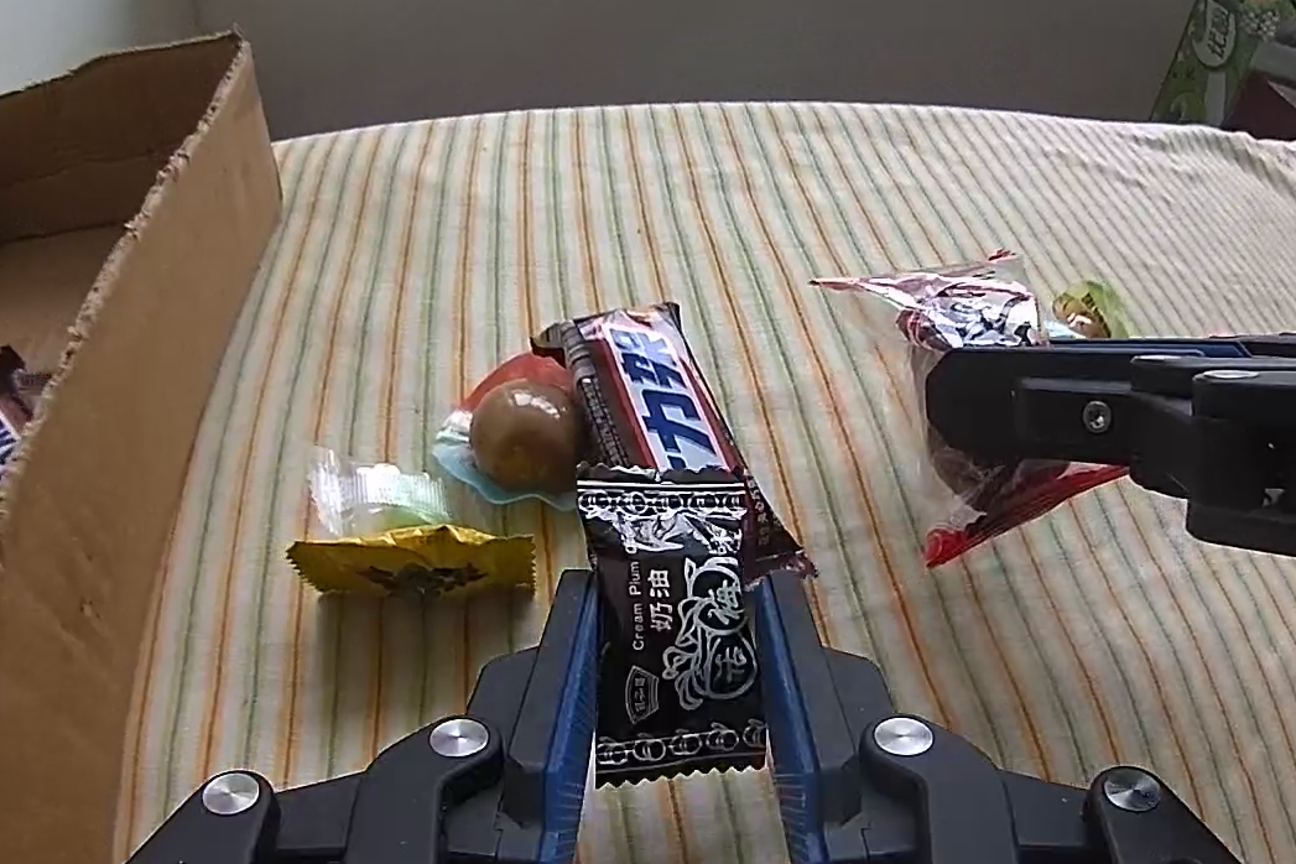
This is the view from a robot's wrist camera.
> In the robot's view, is the brown egg wider than 5.2 cm? Reply YES or NO.
NO
> Which direction on screen, down or up, brings the brown egg to the cardboard box near 86,219?
up
> Judging by the photo, is the brown egg more to the left or more to the right than the cardboard box near 86,219?
right
